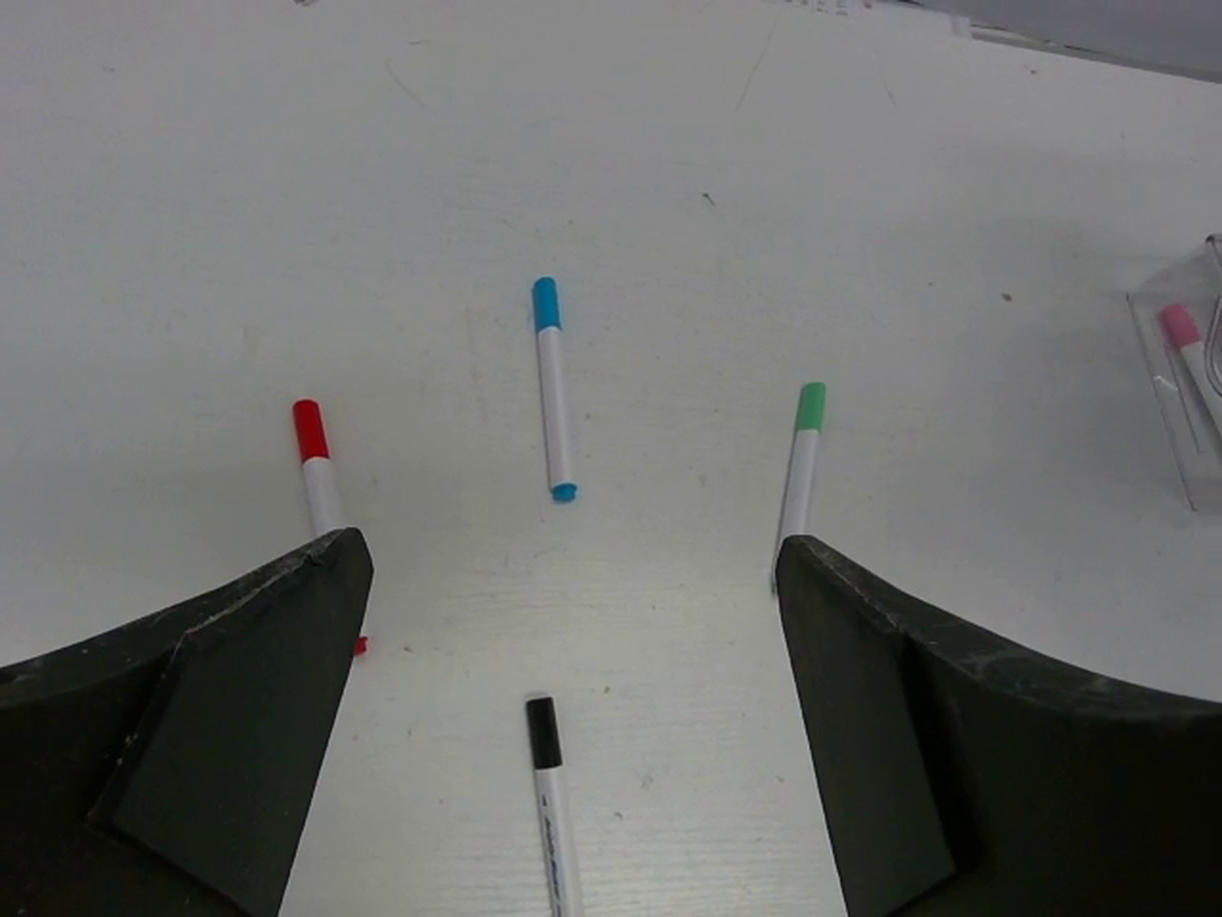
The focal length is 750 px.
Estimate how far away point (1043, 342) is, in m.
0.474
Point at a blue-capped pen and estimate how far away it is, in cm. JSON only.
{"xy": [554, 392], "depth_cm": 38.5}
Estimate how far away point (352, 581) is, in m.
0.142
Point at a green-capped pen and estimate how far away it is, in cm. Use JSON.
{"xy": [800, 459], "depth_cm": 40.7}
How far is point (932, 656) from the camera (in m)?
0.084
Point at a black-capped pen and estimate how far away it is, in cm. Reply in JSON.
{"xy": [550, 803], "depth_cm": 32.9}
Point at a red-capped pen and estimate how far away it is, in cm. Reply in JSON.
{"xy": [316, 469], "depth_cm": 34.9}
